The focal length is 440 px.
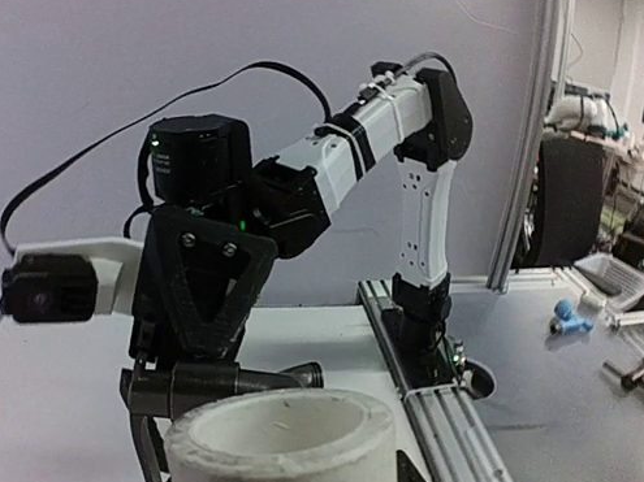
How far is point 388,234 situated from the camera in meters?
0.839

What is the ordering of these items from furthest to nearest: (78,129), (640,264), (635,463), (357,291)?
1. (640,264)
2. (357,291)
3. (78,129)
4. (635,463)

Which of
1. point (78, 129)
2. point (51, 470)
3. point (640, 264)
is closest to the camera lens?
point (51, 470)

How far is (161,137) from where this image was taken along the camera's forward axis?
27.3cm

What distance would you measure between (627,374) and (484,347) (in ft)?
0.910

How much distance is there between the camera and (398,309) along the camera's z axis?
2.658 ft

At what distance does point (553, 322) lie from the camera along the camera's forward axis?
0.784 metres

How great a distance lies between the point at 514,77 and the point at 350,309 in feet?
1.770

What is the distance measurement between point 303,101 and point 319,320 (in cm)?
38.7

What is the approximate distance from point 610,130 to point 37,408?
2348 millimetres

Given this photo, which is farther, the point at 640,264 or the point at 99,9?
the point at 640,264

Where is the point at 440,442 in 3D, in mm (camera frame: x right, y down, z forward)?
(162, 270, 542)

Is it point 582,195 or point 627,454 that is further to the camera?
point 582,195

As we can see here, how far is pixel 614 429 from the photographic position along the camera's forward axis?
0.547 m

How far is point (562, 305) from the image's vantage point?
0.797m

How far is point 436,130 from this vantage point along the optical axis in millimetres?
476

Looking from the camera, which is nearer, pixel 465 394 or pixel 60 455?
pixel 60 455

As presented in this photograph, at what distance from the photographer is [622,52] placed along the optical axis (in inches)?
174.40

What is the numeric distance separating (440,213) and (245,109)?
35.5cm

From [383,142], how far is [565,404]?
0.517 meters

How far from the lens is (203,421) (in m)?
0.069

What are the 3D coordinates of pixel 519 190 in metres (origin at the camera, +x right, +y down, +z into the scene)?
(0.394, -0.101, 0.820)

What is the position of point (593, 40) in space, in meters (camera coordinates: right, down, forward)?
(3.276, -2.380, 4.258)
